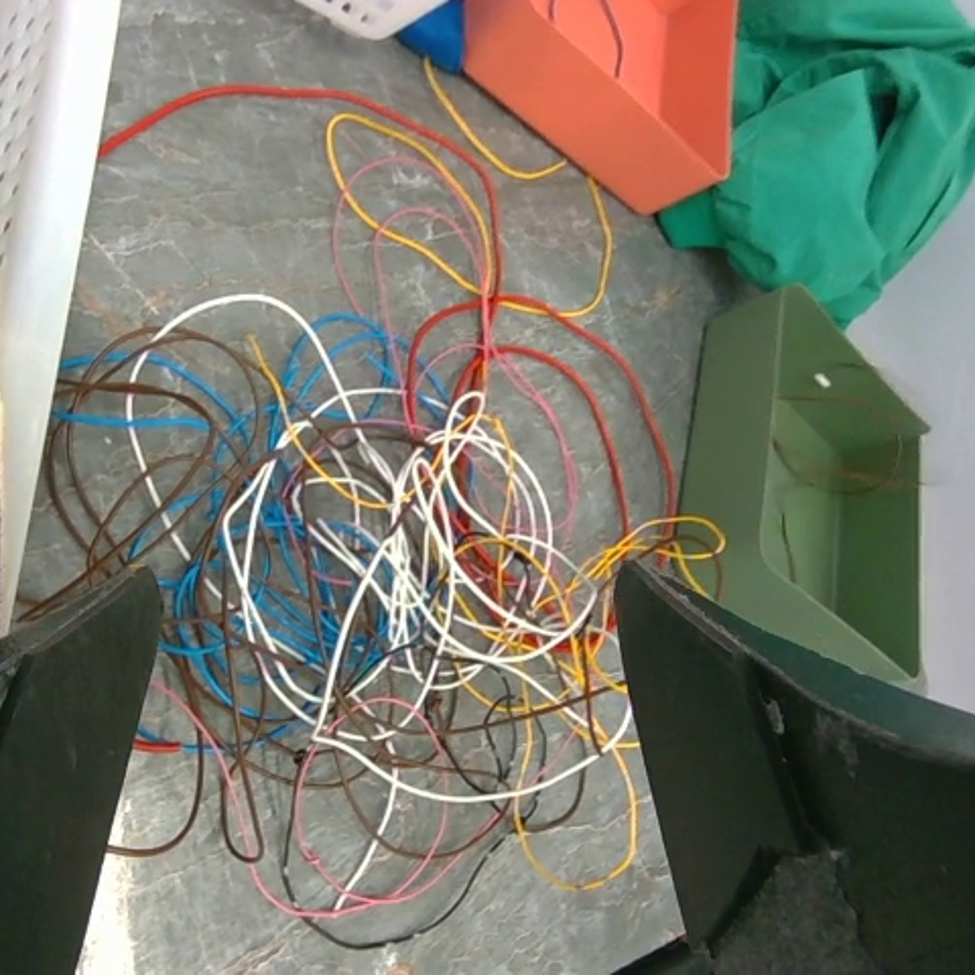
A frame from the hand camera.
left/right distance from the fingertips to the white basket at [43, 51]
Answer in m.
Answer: Around 0.091 m to the left.
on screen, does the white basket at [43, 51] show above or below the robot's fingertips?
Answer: The white basket at [43, 51] appears above the robot's fingertips in the shot.
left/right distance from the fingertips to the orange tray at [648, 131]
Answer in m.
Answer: Around 0.149 m to the right.
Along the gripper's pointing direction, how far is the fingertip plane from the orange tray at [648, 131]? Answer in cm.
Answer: Still 37.0 cm.
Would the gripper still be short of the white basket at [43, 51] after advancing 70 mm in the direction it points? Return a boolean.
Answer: True
